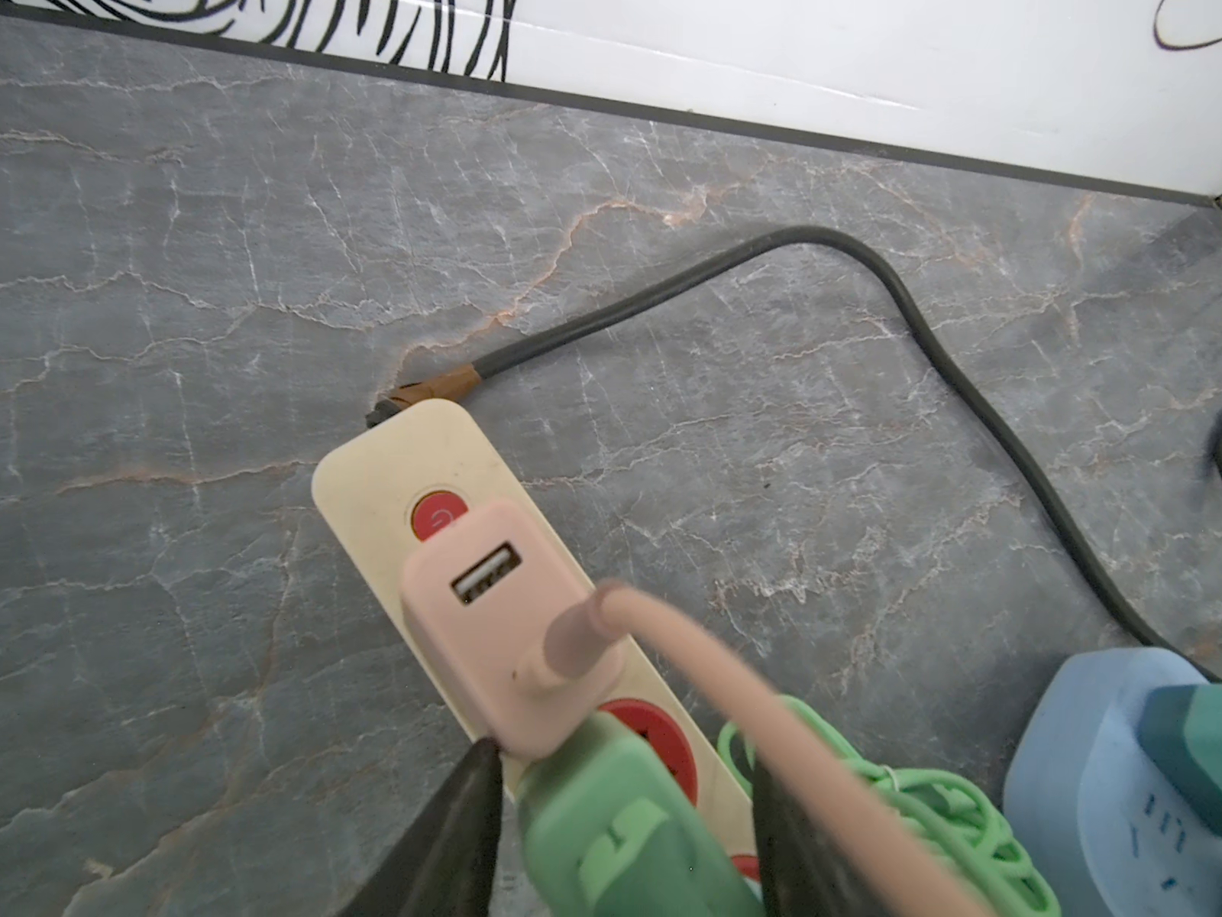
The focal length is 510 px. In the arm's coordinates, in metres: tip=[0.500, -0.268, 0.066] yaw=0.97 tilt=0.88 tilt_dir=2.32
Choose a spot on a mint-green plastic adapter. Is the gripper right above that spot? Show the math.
Mint-green plastic adapter: at (615, 842)
Going straight down, the gripper lands at: (628, 754)
Offset right in the image ≈ -0.005 m
Offset up in the image ≈ -0.011 m
Image right, in the arm's axes = (cos(yaw), sin(yaw)) = (cos(0.97), sin(0.97)) = (0.565, 0.825)
Image up, in the arm's axes = (-sin(yaw), cos(yaw)) = (-0.825, 0.565)
Move = offset right × image right + offset up × image up = -0.005 × (0.565, 0.825) + (-0.011) × (-0.825, 0.565) = (0.006, -0.010) m
New position = tip + move = (0.500, -0.268) + (0.006, -0.010) = (0.506, -0.278) m
Distance to move = √(0.006² + (-0.010)²) = 0.012 m
Lined up (within 0.02 m)? 0.012 < 0.02, so yes
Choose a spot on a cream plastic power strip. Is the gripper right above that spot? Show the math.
Cream plastic power strip: at (408, 461)
Going straight down, the gripper lands at: (628, 754)
Offset right in the image ≈ -0.051 m
Offset up in the image ≈ 0.062 m
Image right, in the arm's axes = (cos(yaw), sin(yaw)) = (cos(0.97), sin(0.97)) = (0.565, 0.825)
Image up, in the arm's axes = (-sin(yaw), cos(yaw)) = (-0.825, 0.565)
Move = offset right × image right + offset up × image up = -0.051 × (0.565, 0.825) + 0.062 × (-0.825, 0.565) = (-0.080, -0.007) m
New position = tip + move = (0.500, -0.268) + (-0.080, -0.007) = (0.420, -0.275) m
Distance to move = √((-0.080)² + (-0.007)²) = 0.080 m
Lined up (within 0.02 m)? 0.080 ≥ 0.02, so no
